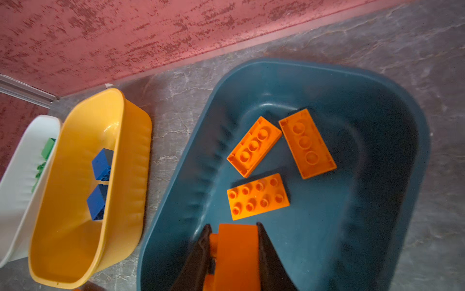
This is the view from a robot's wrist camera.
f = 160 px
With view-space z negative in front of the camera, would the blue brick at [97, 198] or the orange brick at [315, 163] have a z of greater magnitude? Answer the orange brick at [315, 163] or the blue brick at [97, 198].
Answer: the blue brick
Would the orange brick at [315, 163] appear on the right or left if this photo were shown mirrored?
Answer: left
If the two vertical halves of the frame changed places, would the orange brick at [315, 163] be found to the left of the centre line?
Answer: yes
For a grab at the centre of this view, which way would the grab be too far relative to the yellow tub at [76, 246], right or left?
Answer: right
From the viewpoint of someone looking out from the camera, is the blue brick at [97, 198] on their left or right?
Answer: left
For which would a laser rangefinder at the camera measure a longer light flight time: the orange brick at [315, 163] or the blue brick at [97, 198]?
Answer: the blue brick
